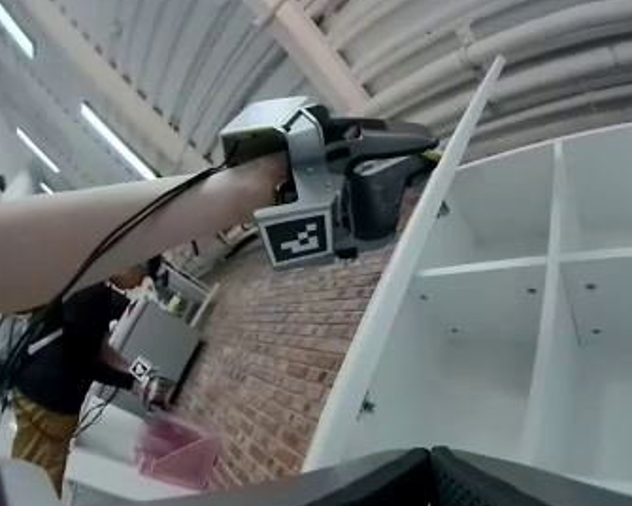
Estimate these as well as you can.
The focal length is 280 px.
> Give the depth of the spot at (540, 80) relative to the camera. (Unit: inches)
30.5 in
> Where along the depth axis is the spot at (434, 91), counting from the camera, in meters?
1.149 m
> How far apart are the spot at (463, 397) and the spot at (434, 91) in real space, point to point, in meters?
1.257 m
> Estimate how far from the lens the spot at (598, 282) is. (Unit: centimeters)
24.1 cm
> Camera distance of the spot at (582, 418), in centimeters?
28.0 cm
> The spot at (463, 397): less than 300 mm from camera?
no
